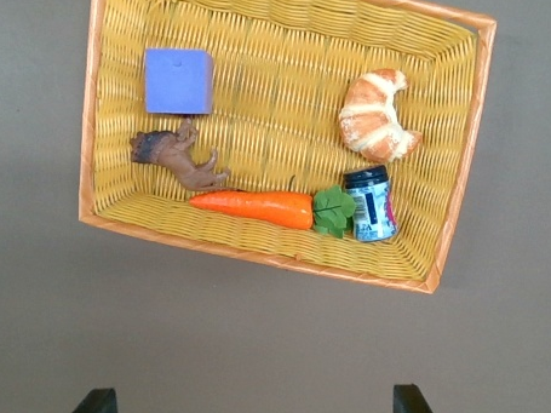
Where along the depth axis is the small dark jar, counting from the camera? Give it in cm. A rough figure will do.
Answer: 50 cm, roughly.
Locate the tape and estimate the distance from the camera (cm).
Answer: I can't see the tape here.
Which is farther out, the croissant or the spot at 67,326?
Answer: That would be the spot at 67,326.
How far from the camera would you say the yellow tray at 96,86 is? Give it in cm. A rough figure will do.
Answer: That's 47 cm.
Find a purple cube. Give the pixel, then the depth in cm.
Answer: 178,79, 47 cm
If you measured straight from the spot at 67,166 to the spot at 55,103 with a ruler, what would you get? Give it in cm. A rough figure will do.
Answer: Around 7 cm, point to point.
